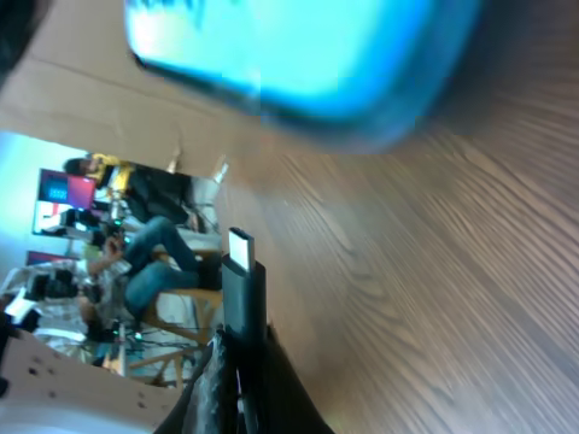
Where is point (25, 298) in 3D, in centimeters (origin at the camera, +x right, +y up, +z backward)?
(-108.6, -33.6, -152.1)

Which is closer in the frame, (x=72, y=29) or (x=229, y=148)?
(x=72, y=29)

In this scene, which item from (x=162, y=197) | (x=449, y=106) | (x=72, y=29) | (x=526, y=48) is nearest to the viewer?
(x=526, y=48)

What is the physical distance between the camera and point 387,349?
0.39 m

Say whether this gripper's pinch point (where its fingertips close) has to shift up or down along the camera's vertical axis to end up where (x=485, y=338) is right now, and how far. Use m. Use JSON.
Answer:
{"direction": "down", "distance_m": 0.058}

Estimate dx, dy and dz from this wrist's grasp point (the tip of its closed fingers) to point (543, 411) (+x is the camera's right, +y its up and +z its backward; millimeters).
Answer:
(174, -93, -175)

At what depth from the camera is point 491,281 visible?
314 millimetres

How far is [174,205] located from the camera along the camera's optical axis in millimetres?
3520

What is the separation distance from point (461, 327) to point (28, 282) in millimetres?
1726

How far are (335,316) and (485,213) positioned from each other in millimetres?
211

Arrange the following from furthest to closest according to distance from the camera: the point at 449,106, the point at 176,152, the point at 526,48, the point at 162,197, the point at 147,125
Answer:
1. the point at 162,197
2. the point at 176,152
3. the point at 147,125
4. the point at 449,106
5. the point at 526,48

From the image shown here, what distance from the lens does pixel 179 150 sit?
838 millimetres

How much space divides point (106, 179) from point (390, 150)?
3.43 meters

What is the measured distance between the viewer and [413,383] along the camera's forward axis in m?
0.36

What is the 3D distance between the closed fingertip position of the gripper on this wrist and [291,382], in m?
0.03

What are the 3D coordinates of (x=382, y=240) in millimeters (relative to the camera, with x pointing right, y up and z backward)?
(98, -25, -423)

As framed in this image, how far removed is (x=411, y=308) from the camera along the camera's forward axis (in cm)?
37.5

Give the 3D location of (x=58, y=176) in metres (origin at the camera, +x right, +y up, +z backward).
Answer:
(-1.936, 0.339, -3.118)

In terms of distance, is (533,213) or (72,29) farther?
(72,29)

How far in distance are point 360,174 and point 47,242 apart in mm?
3473

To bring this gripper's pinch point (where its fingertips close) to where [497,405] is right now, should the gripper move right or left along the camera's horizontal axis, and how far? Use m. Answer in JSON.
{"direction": "right", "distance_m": 0.158}

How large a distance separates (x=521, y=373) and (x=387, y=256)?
157 millimetres

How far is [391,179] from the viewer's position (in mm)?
428

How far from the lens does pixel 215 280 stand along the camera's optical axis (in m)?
2.58

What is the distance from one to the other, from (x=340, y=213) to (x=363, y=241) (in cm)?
5.8

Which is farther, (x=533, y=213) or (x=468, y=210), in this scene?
(x=468, y=210)

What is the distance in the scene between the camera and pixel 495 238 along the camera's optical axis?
1.040 ft
